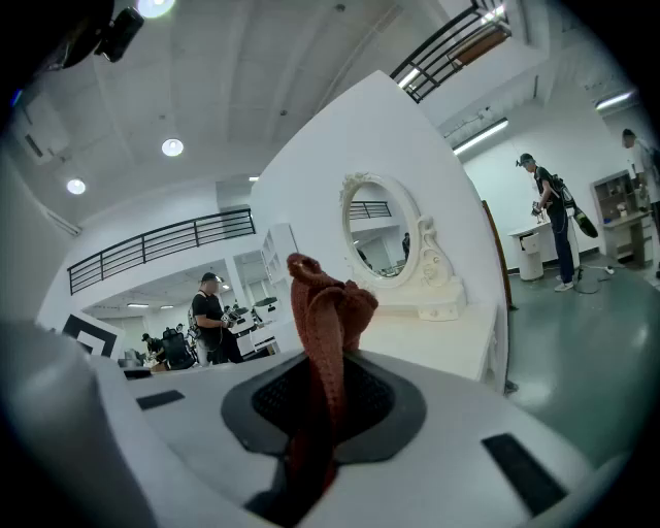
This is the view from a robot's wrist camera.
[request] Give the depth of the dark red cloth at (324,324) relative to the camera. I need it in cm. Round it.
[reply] 8 cm
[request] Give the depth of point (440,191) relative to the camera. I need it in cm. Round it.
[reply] 52 cm
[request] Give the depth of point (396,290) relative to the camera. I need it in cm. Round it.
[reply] 80 cm
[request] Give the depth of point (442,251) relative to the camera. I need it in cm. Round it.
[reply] 57 cm
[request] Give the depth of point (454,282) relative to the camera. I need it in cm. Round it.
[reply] 54 cm
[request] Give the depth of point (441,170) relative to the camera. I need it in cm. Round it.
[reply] 48 cm
